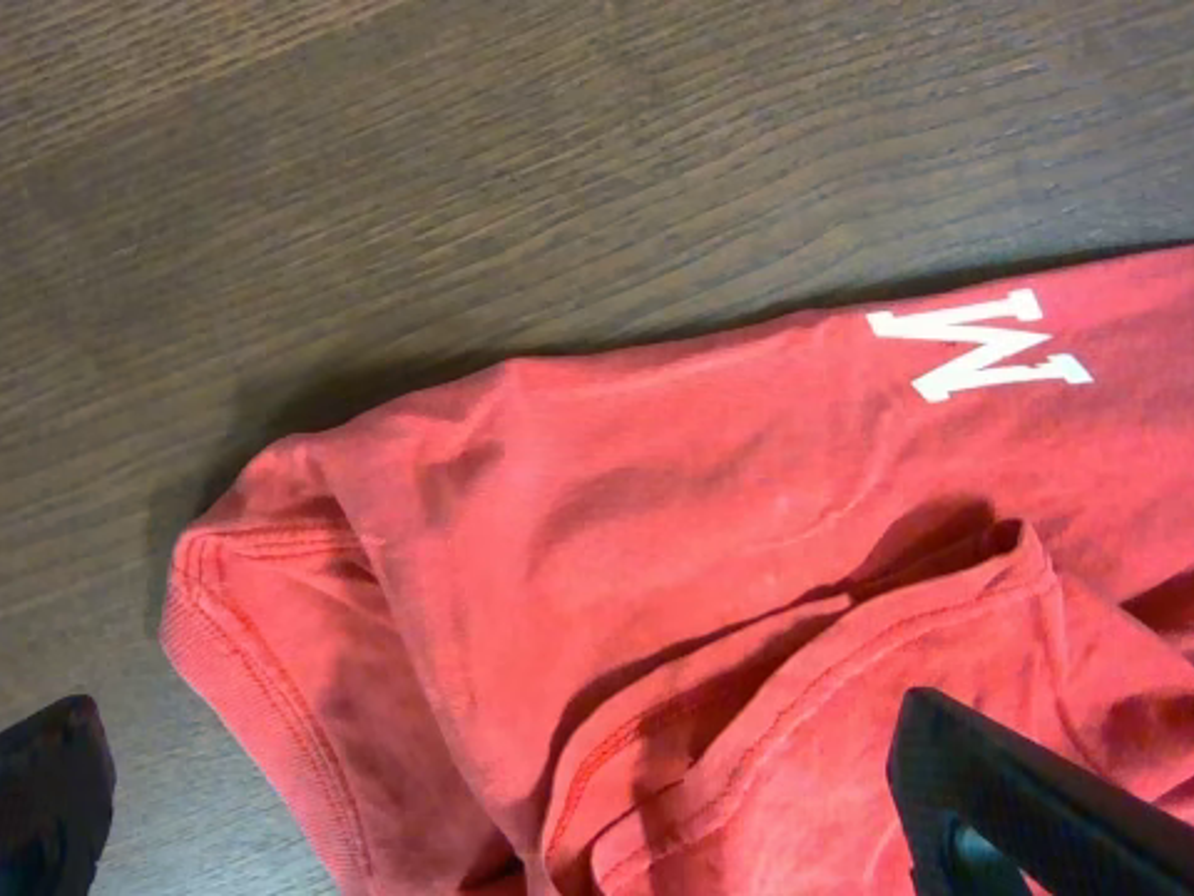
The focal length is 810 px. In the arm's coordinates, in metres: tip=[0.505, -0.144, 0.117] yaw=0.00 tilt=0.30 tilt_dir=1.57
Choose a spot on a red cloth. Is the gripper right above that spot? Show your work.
Red cloth: at (568, 601)
Spot straight below the gripper: (503, 525)
Offset right in the image ≈ 0.016 m
Offset up in the image ≈ -0.021 m
Image right, in the arm's axes = (cos(yaw), sin(yaw)) = (cos(0.00), sin(0.00)) = (1.000, 0.000)
Image up, in the arm's axes = (-sin(yaw), cos(yaw)) = (0.000, 1.000)
Move = offset right × image right + offset up × image up = 0.016 × (1.000, 0.000) + (-0.021) × (0.000, 1.000) = (0.016, -0.021) m
Target = tip + move = (0.505, -0.144) + (0.016, -0.021) = (0.521, -0.165) m
Distance to move = √(0.016² + (-0.021)²) = 0.026 m
Lined up (within 0.02 m)? 0.026 ≥ 0.02, so no
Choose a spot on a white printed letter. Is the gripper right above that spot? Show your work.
White printed letter: at (944, 324)
Spot straight below the gripper: (503, 525)
Offset right in the image ≈ 0.108 m
Offset up in the image ≈ 0.050 m
Image right, in the arm's axes = (cos(yaw), sin(yaw)) = (cos(0.00), sin(0.00)) = (1.000, 0.000)
Image up, in the arm's axes = (-sin(yaw), cos(yaw)) = (0.000, 1.000)
Move = offset right × image right + offset up × image up = 0.108 × (1.000, 0.000) + 0.050 × (0.000, 1.000) = (0.108, 0.050) m
Target = tip + move = (0.505, -0.144) + (0.108, 0.050) = (0.613, -0.094) m
Distance to move = √(0.108² + 0.050²) = 0.119 m
Lined up (within 0.02 m)? 0.119 ≥ 0.02, so no
